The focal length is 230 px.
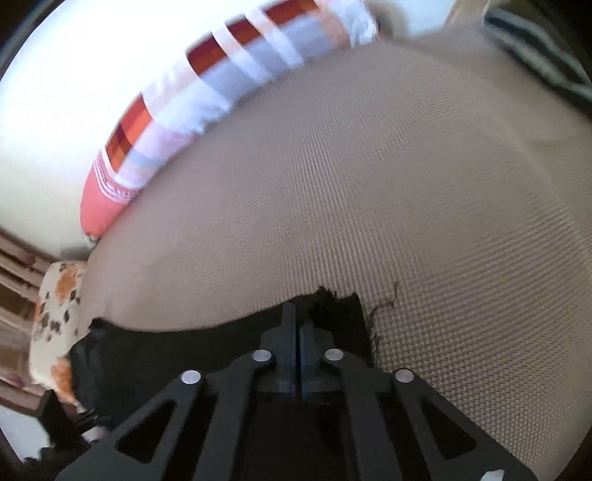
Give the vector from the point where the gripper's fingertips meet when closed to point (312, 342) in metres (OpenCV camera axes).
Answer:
(0.006, 0.003, -0.035)

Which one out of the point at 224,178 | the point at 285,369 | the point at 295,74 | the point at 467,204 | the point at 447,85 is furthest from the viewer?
the point at 295,74

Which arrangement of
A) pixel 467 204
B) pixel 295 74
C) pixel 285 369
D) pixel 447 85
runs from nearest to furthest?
pixel 285 369 < pixel 467 204 < pixel 447 85 < pixel 295 74

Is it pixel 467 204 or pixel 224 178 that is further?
pixel 224 178

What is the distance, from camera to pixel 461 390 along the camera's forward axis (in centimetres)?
7.5

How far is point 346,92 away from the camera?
0.203m

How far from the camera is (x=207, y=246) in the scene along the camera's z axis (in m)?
0.215

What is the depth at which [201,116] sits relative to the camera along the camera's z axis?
1.017 ft

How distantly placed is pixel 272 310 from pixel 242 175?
152 millimetres

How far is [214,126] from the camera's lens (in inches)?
13.56

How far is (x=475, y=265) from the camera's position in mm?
95

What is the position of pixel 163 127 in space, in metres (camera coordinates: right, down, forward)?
(-0.225, -0.213, 0.299)

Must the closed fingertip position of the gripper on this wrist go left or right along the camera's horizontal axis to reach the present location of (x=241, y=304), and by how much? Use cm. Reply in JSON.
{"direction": "left", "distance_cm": 4.1}

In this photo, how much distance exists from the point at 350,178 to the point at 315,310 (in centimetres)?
9.7

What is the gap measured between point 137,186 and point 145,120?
0.177 meters

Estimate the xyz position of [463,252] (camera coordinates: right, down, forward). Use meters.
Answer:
(0.092, 0.000, 0.101)

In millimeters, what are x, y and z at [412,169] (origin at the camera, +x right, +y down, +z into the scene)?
(80, -56, 134)

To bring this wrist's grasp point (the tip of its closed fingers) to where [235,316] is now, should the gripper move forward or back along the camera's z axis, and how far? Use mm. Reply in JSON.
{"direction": "forward", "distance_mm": 34}

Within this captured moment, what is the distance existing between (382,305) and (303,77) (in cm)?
32.1

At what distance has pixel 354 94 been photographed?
195mm

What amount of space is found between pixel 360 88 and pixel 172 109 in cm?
28.4

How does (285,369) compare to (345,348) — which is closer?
(285,369)

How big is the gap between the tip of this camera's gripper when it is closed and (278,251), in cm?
5.4

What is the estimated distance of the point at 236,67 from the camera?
245 millimetres

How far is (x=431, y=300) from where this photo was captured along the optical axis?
10.2 cm

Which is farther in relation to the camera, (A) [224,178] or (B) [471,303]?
(A) [224,178]

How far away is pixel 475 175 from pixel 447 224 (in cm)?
4.4
